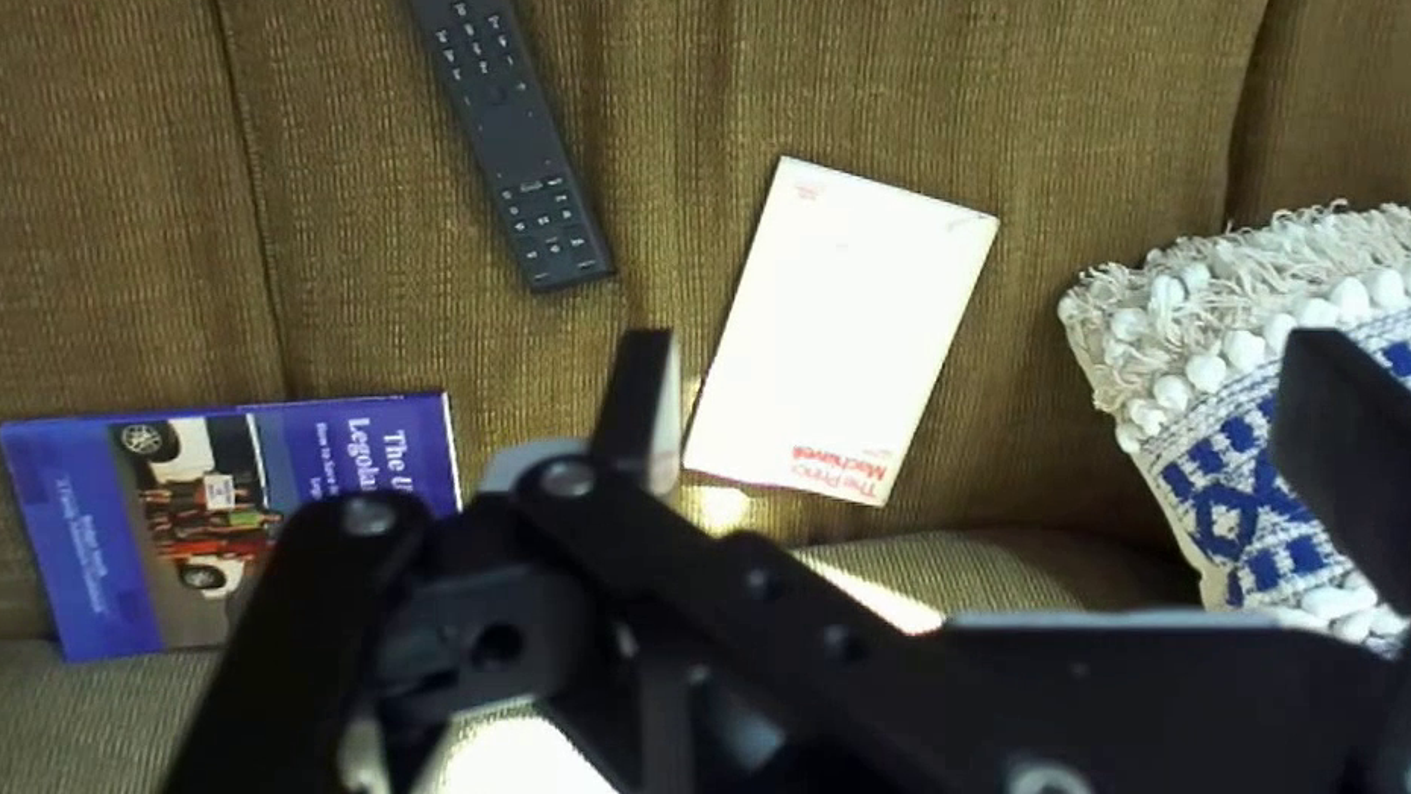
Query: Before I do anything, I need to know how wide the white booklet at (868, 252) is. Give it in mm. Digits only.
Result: 123
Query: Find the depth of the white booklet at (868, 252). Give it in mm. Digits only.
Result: 601
